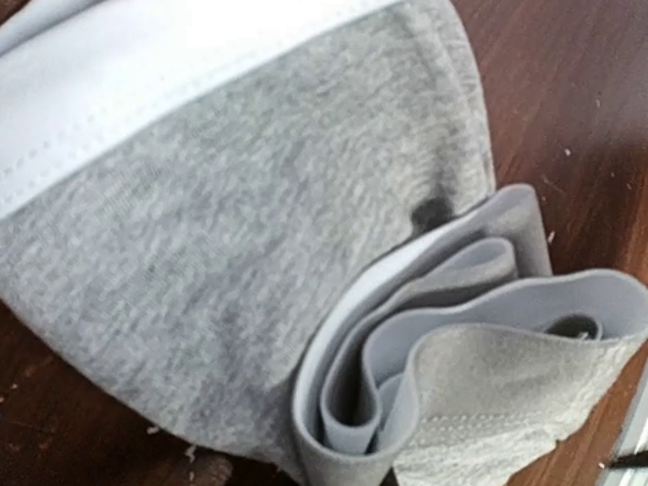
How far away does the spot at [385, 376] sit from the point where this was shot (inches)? around 3.5 inches
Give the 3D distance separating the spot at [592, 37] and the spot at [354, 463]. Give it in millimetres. around 200 millimetres
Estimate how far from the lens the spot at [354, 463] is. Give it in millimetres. around 72 millimetres
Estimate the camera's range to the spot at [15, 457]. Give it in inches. around 2.8 inches
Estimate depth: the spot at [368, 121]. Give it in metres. around 0.090 metres
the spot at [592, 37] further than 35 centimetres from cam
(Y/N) N
